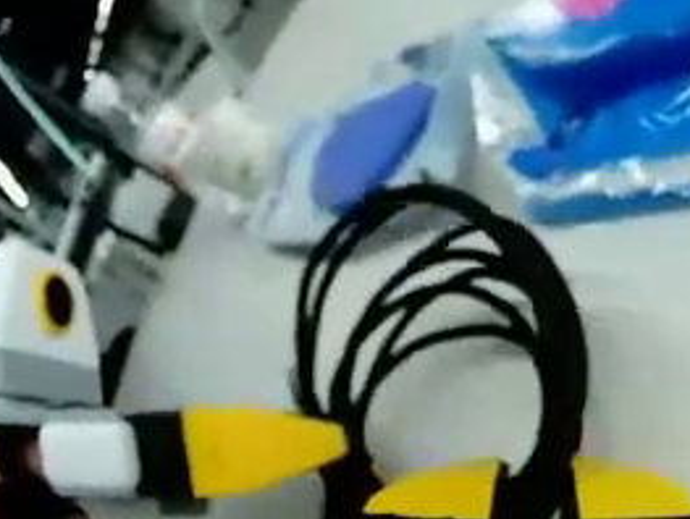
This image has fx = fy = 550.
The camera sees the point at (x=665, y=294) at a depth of 12.7 cm.
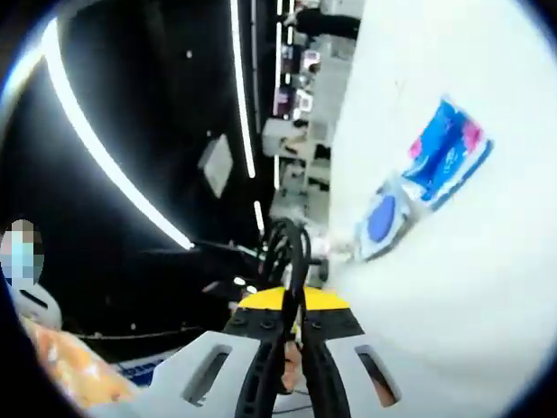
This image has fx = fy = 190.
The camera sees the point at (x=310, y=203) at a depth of 477.0 cm.
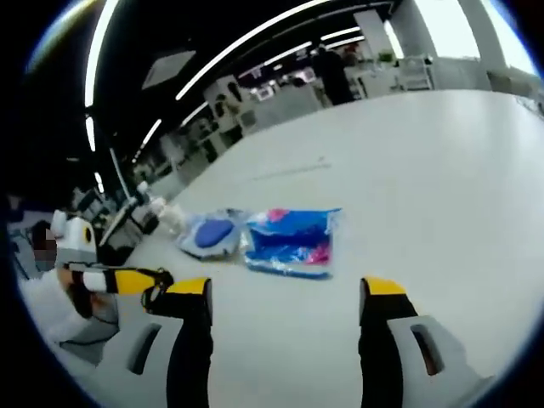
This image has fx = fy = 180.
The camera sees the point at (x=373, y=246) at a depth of 18.4 cm.
